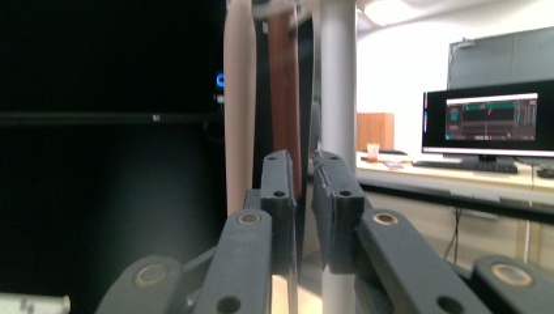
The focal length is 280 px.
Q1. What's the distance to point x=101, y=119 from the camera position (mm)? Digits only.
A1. 1096

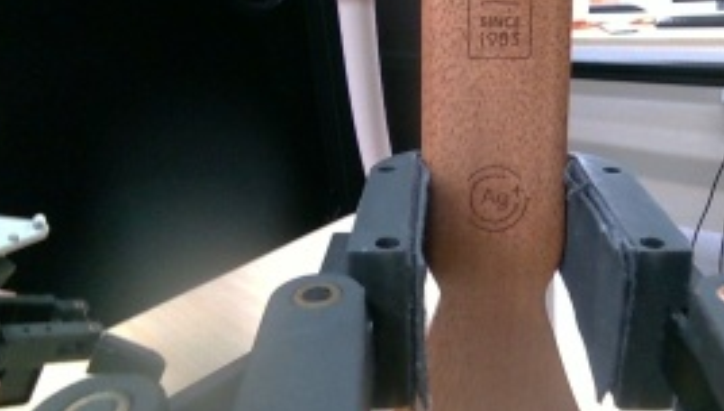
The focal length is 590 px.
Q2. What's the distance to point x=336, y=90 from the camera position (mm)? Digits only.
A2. 1550

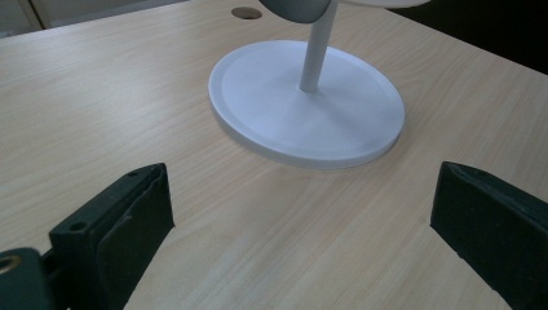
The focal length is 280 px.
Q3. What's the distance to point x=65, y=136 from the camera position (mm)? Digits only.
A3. 227

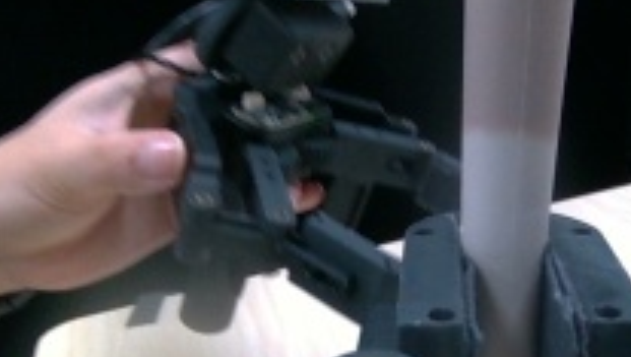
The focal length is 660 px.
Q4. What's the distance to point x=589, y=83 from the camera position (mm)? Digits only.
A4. 1435

